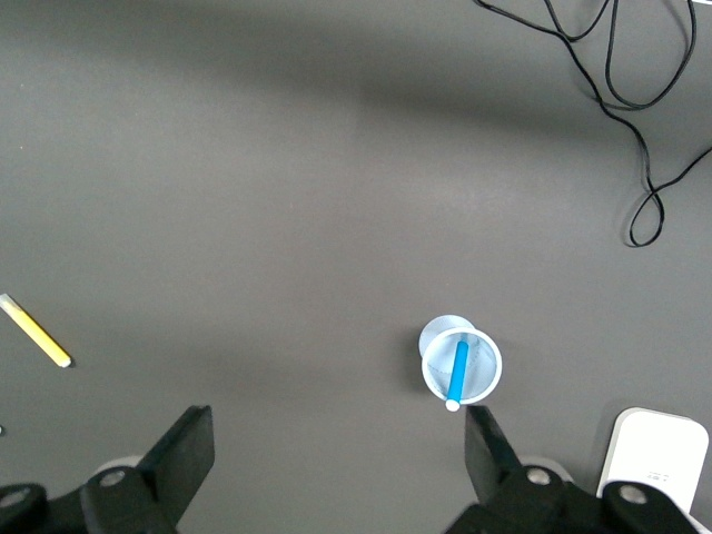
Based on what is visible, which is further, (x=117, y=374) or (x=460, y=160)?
(x=117, y=374)

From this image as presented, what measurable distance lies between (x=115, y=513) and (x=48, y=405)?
2.217 ft

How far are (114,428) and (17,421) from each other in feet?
0.468

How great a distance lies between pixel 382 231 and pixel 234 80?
11.00 inches

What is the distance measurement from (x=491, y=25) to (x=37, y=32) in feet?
1.958

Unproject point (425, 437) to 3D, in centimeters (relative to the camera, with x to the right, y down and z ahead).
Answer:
(9.3, 23.7, 60.2)

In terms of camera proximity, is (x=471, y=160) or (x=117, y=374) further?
(x=117, y=374)

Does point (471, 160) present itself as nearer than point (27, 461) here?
Yes

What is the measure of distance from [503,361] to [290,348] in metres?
0.292

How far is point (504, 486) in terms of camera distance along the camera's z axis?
0.104 m

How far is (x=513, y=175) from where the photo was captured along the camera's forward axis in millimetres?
565

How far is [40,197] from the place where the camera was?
23.13 inches

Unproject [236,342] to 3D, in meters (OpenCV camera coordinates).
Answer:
(-0.171, 0.102, 0.598)

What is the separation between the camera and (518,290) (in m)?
0.579

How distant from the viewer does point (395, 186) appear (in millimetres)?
571

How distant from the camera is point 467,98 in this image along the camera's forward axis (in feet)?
1.830

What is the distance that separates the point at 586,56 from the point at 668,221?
0.242 m

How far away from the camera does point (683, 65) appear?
54.4 centimetres

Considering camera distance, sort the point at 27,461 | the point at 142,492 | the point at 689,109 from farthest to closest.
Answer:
the point at 27,461 → the point at 689,109 → the point at 142,492

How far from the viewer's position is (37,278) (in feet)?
1.963

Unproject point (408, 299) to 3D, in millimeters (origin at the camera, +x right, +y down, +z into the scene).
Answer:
(67, 42, 585)

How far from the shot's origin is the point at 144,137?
57.6cm

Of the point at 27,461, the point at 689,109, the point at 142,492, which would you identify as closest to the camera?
the point at 142,492
